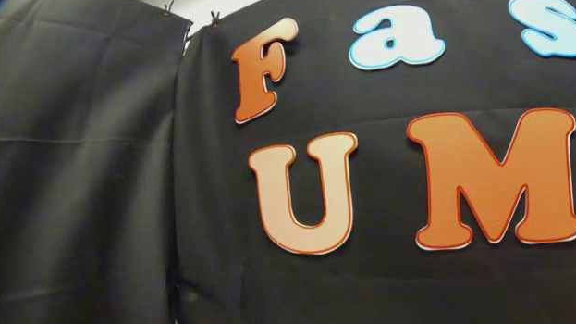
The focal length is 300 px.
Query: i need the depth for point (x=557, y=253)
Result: ~15.4 in
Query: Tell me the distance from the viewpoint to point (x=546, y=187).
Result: ~16.6 in
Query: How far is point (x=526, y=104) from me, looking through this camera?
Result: ~18.6 in
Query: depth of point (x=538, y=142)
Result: ~17.5 in
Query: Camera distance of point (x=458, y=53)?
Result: ~22.6 in
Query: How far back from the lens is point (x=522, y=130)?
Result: ~18.4 in
